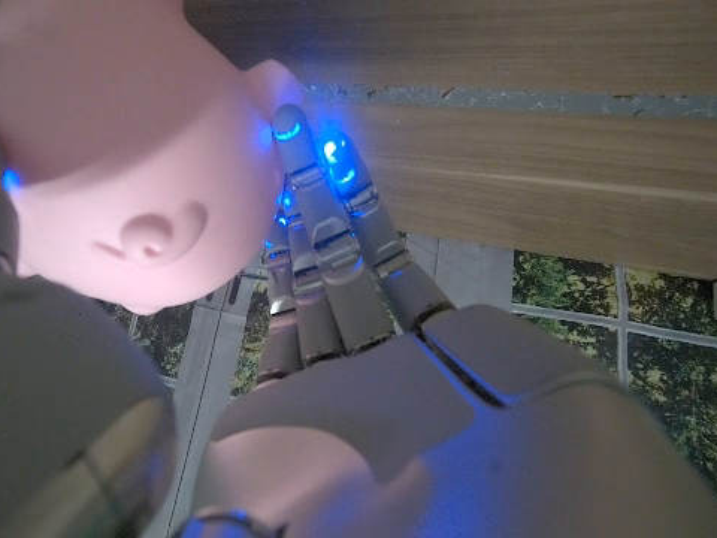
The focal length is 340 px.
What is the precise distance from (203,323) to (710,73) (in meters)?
0.569

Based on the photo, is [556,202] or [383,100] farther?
[556,202]

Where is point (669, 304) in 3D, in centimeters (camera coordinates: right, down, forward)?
(37.3, 4.1, 46.9)

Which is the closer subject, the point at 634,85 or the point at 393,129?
the point at 634,85

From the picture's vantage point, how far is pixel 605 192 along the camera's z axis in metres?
0.348

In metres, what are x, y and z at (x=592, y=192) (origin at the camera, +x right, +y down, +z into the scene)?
(0.215, -0.066, 0.352)

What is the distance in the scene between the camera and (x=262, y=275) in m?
0.527

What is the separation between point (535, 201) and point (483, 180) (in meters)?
0.064

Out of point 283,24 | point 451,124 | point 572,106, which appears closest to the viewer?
point 283,24

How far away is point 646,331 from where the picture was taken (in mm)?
461

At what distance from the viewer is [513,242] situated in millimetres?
484

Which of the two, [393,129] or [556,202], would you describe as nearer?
[393,129]

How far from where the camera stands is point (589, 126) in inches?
10.97

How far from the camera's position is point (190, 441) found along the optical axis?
468 mm

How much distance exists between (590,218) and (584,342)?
15.3 cm

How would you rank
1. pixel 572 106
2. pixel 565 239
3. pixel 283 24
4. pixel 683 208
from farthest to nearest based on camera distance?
pixel 565 239, pixel 683 208, pixel 572 106, pixel 283 24

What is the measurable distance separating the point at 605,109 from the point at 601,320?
0.951ft

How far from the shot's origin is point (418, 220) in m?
0.477

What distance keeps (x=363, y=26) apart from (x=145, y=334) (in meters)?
0.535

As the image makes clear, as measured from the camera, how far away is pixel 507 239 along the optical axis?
480 mm

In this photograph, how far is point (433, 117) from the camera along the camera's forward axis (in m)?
0.296

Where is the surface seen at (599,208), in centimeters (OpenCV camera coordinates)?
(23.5, -5.4, 37.3)

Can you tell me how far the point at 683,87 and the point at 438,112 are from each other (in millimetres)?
143
